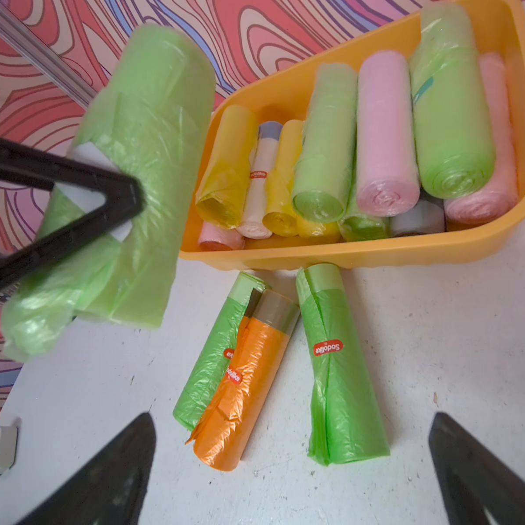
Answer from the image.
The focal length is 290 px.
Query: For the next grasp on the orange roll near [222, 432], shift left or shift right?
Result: left
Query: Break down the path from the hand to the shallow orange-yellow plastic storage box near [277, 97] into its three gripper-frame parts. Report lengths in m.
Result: left by 0.022 meters, then up by 0.097 meters, then forward by 0.392 meters
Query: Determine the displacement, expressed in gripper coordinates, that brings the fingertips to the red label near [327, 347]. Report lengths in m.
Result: right by 0.027 meters, then down by 0.075 meters, then forward by 0.121 meters
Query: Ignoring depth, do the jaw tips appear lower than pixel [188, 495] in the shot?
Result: no
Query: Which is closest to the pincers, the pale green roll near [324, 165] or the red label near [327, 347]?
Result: the red label
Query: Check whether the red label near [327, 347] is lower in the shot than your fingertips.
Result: no
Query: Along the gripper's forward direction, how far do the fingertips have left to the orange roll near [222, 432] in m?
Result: 0.103 meters
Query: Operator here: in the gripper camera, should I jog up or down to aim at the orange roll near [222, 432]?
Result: down
